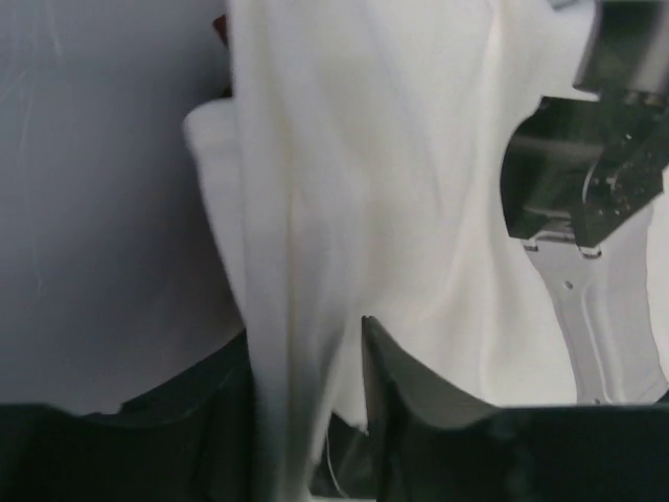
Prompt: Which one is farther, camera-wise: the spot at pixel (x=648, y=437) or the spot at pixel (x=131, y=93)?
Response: The spot at pixel (x=131, y=93).

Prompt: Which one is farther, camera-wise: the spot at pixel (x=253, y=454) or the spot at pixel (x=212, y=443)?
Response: The spot at pixel (x=253, y=454).

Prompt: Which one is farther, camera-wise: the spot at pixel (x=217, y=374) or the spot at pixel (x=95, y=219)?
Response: The spot at pixel (x=95, y=219).

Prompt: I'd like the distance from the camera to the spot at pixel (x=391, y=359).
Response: ~9.8 centimetres.

